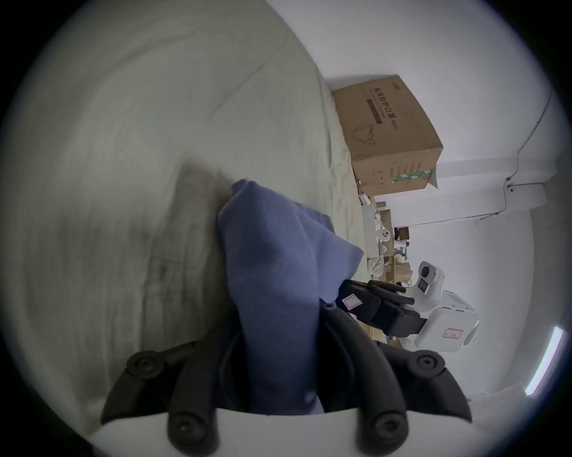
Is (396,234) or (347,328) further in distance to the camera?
(396,234)

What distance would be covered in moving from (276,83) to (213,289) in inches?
9.18

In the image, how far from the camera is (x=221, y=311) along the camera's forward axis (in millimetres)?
80

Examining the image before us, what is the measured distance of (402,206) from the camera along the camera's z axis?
2461 millimetres

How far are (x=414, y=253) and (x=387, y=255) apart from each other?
1273 mm

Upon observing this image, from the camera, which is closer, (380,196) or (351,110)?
(351,110)

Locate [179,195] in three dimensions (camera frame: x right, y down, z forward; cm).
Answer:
(-4.9, -1.5, 6.7)

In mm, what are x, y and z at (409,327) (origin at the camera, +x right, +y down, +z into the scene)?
(141, 112, 139)

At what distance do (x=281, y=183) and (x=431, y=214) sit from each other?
3225 millimetres

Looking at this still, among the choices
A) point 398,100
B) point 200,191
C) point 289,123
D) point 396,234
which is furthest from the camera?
point 396,234

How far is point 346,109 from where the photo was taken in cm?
78.1

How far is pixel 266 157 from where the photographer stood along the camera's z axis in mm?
128

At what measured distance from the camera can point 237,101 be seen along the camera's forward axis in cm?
10.2

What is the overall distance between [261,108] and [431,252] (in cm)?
320.9

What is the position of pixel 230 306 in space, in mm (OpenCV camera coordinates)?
(-32, 44, 86)

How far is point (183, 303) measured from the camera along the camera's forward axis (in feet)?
0.206

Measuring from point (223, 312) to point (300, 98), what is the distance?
0.999ft

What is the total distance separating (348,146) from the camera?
752 millimetres

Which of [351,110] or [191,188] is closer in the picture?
[191,188]

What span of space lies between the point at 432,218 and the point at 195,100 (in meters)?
3.307

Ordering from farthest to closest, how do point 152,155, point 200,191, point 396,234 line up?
point 396,234
point 200,191
point 152,155

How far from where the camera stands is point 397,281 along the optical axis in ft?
6.252

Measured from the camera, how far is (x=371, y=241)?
80.2 cm
